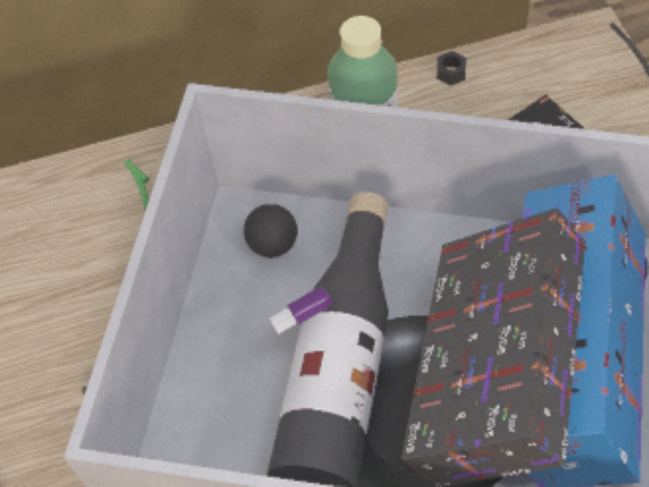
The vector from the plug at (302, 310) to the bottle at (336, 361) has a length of 0.043 meters.
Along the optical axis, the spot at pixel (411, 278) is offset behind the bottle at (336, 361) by 0.122 meters.
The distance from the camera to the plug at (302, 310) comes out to 0.732 meters.
